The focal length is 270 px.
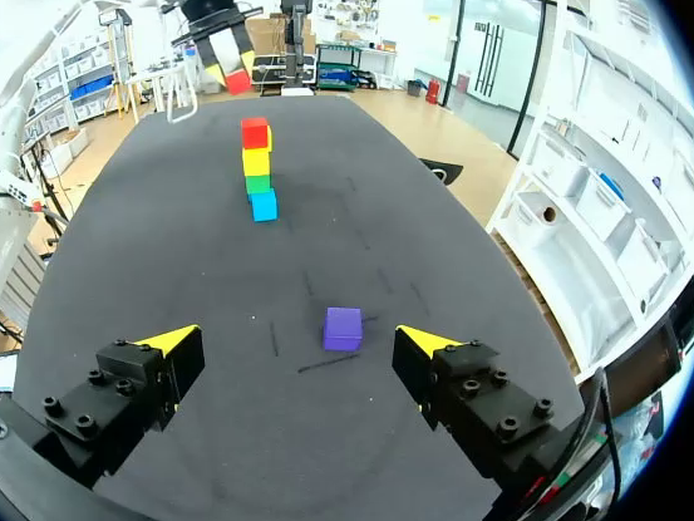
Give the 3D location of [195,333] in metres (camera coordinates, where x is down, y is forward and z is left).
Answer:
(0.031, 0.093, 0.061)

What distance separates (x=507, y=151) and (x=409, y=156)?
10.428 feet

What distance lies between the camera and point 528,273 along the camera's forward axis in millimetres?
1312

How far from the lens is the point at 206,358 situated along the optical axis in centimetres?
20.3

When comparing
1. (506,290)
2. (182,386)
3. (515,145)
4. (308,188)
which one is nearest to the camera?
(182,386)

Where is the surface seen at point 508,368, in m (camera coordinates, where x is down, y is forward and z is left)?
(0.120, 0.235, -0.181)

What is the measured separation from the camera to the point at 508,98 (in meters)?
2.59

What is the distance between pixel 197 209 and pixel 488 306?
0.40 metres

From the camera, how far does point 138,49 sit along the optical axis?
2.09 metres

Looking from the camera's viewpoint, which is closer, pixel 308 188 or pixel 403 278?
pixel 403 278

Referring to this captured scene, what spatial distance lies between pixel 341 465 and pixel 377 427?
4.4 cm

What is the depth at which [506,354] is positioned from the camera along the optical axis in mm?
246

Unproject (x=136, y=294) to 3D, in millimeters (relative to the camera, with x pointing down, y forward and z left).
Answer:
(44, 224, 230)

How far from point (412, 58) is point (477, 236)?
4.61 metres

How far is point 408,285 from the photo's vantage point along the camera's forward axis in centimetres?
29.3

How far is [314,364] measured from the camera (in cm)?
22.1

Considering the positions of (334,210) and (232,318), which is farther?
(334,210)

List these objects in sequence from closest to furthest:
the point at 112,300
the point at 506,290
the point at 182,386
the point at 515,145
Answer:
the point at 182,386, the point at 112,300, the point at 506,290, the point at 515,145

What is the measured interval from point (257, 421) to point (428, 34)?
195.70 inches

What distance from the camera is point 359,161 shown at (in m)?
0.46

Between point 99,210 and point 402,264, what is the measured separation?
47.9 centimetres

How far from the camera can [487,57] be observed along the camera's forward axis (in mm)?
2499
